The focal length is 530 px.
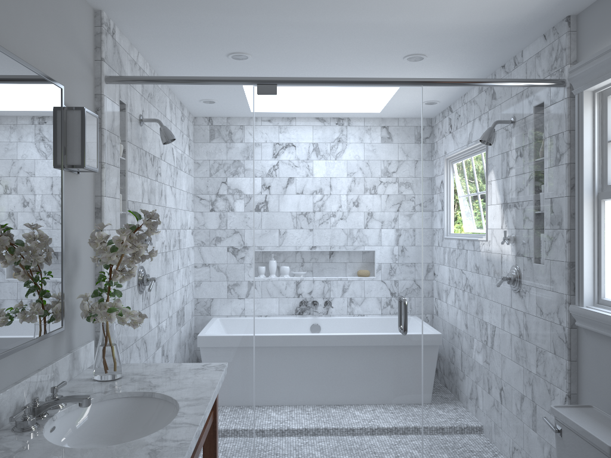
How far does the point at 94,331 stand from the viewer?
2.52 metres

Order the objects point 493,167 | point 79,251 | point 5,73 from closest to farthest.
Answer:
point 5,73, point 79,251, point 493,167

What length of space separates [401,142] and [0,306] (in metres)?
6.55

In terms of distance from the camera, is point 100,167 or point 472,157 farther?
point 472,157

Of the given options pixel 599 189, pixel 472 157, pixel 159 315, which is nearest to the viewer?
pixel 599 189

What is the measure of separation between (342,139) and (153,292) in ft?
11.5

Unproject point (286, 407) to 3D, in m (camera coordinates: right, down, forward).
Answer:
(-0.20, 1.82, 5.39)

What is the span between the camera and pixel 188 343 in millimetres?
6280

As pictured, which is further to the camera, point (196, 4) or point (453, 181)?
point (453, 181)

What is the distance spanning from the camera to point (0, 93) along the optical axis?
5.41 feet

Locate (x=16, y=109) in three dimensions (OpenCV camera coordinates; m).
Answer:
(-0.95, -0.39, 1.75)

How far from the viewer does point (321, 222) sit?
695 cm

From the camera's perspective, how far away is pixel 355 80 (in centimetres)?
258

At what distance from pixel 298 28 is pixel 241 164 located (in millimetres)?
4737

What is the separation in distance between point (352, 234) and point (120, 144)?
9.97 ft

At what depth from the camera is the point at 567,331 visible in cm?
261

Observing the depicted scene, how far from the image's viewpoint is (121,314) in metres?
2.13

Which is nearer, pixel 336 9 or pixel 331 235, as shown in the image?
pixel 336 9

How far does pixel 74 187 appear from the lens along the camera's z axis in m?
2.29

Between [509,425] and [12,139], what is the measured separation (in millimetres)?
4886

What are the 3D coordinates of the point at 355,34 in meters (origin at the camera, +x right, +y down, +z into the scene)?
(0.27, -1.05, 2.85)

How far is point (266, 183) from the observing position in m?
7.26

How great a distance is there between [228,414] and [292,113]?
4.23 m
